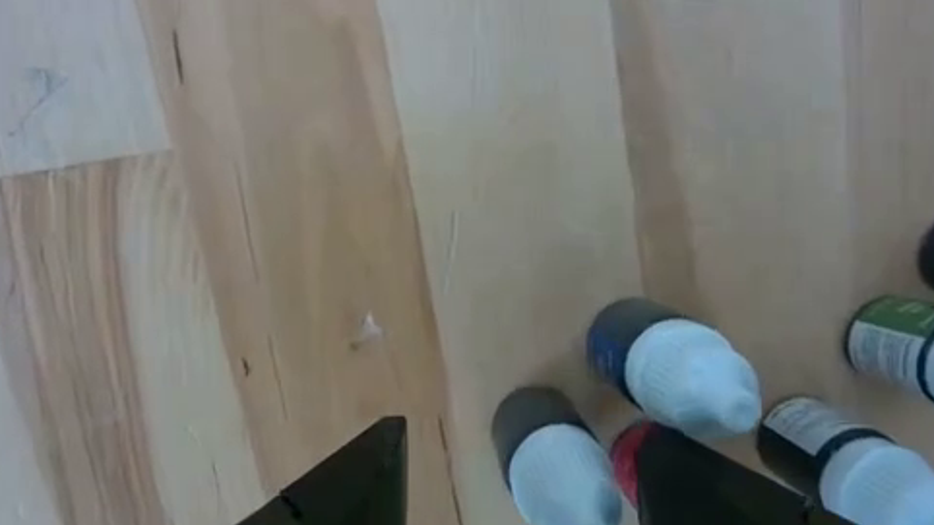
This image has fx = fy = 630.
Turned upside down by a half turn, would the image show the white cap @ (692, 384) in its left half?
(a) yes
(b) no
(a)
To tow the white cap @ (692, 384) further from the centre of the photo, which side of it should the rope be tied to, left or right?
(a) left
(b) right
(b)
